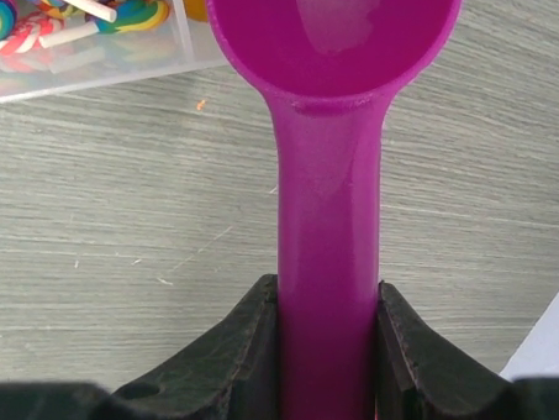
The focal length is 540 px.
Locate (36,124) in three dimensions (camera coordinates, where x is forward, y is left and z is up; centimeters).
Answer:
(20.9, 8.9, 3.2)

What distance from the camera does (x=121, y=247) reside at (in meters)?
0.249

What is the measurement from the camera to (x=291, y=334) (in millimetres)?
117

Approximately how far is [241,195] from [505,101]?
14.0 centimetres

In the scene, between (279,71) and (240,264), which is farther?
(240,264)

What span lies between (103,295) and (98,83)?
0.139m

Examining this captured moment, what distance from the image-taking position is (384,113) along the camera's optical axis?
4.46 inches

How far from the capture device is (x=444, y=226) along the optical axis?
0.981 feet

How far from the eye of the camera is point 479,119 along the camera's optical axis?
0.856ft

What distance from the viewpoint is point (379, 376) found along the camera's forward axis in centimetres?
10.3

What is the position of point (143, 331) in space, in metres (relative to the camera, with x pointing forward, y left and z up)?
(0.282, 0.069, -0.063)

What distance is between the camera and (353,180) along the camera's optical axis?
11.2cm

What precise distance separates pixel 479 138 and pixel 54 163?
0.198 m

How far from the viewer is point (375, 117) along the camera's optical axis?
0.367ft

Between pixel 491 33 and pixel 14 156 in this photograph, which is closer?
pixel 14 156

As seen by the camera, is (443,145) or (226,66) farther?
(443,145)

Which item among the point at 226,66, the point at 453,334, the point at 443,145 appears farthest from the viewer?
the point at 453,334

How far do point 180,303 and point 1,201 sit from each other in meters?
0.095

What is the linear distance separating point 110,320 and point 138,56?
6.15 inches

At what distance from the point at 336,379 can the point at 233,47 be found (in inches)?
2.88

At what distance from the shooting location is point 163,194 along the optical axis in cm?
23.9

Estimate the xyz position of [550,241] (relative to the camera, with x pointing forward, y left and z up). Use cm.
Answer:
(33.4, -18.0, -2.1)

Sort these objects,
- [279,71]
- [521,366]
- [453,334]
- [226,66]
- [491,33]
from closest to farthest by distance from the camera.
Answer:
[279,71], [226,66], [491,33], [453,334], [521,366]
